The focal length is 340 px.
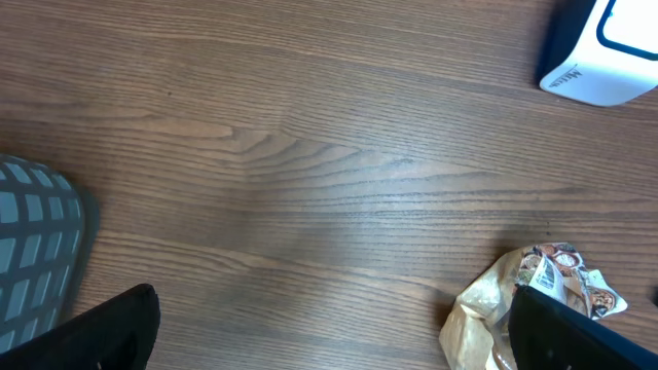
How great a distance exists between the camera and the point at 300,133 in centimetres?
34.5

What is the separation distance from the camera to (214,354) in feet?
1.08

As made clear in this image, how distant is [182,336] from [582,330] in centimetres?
34.9

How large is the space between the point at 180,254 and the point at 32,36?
270mm

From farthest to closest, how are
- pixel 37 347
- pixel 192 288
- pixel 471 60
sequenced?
pixel 471 60 → pixel 192 288 → pixel 37 347

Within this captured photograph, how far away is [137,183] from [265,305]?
179 mm

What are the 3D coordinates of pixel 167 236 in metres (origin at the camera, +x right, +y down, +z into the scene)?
(-0.164, 0.051, 0.333)

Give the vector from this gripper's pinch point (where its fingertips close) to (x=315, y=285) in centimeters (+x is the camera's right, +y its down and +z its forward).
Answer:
(-1.5, 6.6, 24.2)

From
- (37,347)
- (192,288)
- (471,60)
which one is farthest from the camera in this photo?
(471,60)

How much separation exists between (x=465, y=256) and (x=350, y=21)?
0.905 feet

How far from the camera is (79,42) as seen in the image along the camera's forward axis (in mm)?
340

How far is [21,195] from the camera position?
0.22 meters

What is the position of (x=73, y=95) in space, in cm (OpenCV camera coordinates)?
(-26.2, -9.3, 33.6)

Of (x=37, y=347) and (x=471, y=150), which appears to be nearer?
(x=37, y=347)

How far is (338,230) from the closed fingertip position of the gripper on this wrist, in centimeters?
24.6

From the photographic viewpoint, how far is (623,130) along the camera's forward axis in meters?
0.36

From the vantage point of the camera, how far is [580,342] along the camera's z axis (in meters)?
0.07

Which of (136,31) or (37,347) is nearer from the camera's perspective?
(37,347)

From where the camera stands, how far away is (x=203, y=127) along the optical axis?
0.34 metres

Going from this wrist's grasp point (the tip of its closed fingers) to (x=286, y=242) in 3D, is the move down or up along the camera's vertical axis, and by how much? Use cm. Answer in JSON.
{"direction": "down", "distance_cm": 2.3}

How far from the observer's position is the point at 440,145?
350 millimetres

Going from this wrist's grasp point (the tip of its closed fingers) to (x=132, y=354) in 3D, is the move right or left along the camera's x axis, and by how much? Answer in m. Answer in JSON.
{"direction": "left", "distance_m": 0.049}

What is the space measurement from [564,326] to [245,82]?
337 millimetres

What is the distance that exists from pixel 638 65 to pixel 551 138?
0.09 metres

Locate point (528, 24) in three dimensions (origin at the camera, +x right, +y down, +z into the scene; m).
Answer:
(0.217, -0.178, 0.363)

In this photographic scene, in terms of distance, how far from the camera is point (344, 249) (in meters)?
0.34

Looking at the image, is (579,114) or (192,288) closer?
(192,288)
